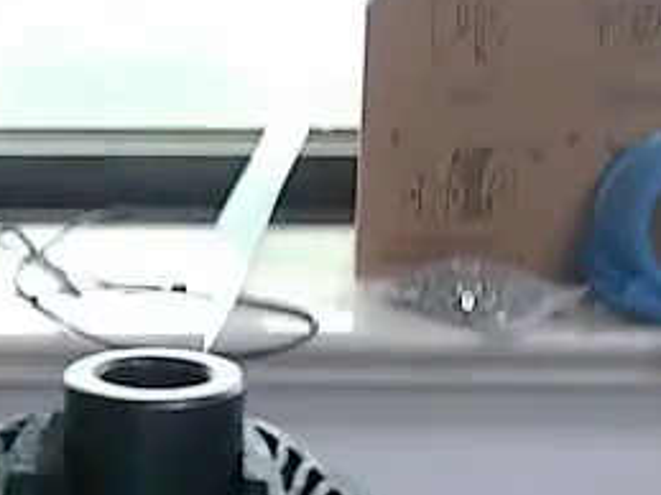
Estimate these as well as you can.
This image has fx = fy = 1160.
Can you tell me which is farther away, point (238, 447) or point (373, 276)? point (373, 276)
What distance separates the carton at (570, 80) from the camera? ~0.519 meters
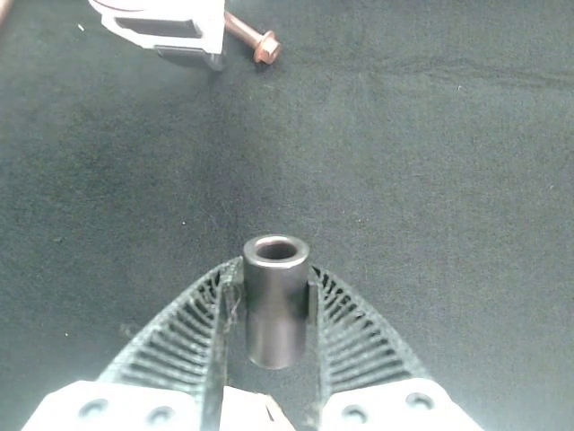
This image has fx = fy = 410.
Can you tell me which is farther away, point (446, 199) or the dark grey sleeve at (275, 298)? point (446, 199)
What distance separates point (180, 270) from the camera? ~0.235 meters
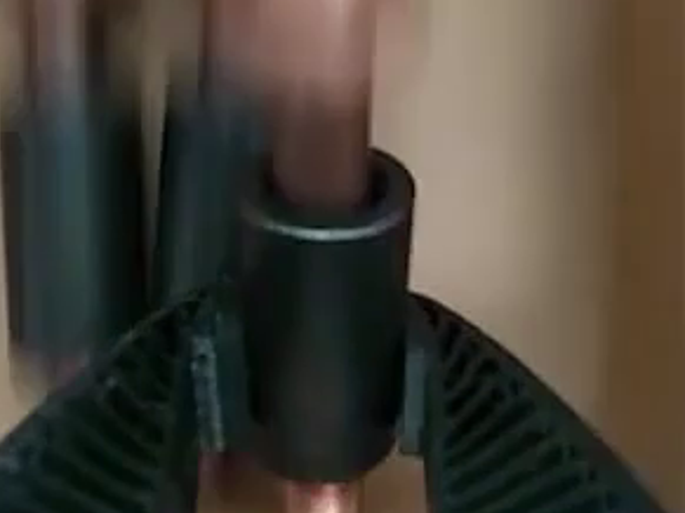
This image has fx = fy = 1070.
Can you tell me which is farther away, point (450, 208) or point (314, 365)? point (450, 208)
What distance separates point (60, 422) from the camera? ~0.106 meters
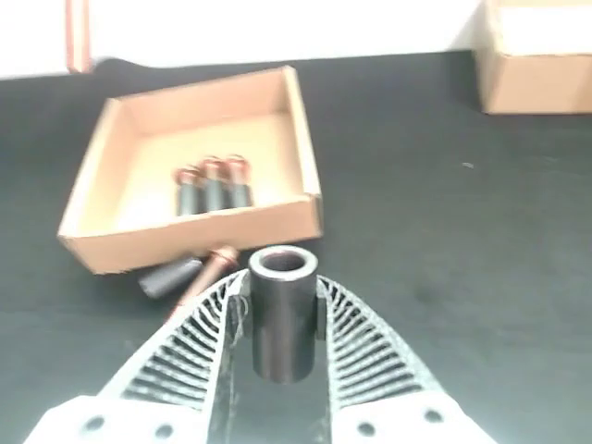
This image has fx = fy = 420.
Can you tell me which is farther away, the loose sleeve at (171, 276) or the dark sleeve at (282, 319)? the loose sleeve
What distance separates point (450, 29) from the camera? ~0.397 meters
